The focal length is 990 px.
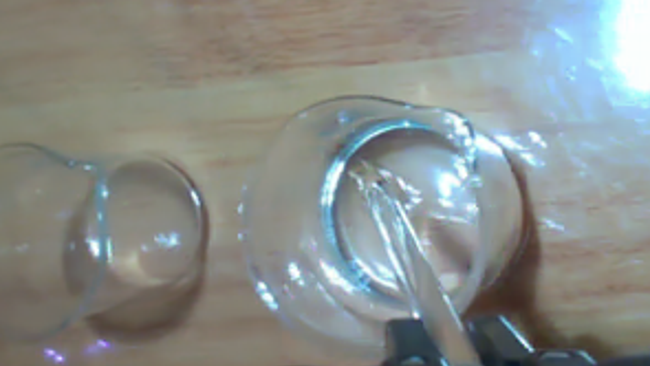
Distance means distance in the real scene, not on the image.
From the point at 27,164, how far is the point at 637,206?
10.68 inches

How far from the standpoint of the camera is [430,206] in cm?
39.6

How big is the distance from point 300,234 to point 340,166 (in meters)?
0.03

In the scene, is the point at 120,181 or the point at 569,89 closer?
the point at 569,89

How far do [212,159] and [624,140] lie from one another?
0.559 feet

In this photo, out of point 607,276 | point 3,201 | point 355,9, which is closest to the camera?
point 607,276

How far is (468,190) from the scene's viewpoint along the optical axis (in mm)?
390

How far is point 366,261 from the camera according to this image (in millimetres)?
392

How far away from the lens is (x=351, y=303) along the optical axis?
39.0 cm

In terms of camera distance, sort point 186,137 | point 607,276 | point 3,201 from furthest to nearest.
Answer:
point 3,201 > point 186,137 > point 607,276

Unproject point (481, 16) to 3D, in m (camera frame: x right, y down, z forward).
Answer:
(0.062, -0.066, 0.395)

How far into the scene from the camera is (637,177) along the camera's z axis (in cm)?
37.9

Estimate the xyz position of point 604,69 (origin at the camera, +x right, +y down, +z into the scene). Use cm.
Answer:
(10.6, -4.3, 38.1)

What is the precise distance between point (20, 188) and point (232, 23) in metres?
0.13

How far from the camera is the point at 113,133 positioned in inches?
17.73

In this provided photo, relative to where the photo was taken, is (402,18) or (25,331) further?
(25,331)

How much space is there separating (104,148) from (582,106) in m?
0.21

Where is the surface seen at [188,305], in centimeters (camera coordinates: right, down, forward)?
(-6.0, 5.4, 44.0)

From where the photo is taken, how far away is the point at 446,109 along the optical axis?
400 millimetres

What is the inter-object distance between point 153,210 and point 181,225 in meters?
0.02

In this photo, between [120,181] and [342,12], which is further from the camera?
[120,181]

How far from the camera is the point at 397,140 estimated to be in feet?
1.30

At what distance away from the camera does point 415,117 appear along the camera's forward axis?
1.296 feet
